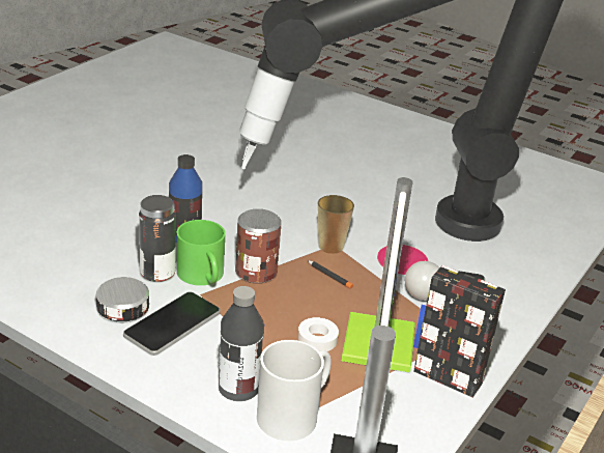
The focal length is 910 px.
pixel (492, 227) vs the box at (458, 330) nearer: the box at (458, 330)
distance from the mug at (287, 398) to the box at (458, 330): 0.28 m
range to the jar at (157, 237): 1.49 m
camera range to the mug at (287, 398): 1.22 m
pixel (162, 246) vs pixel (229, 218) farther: pixel (229, 218)
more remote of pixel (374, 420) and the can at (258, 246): the can at (258, 246)
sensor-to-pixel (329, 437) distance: 1.27 m
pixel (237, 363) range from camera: 1.28 m
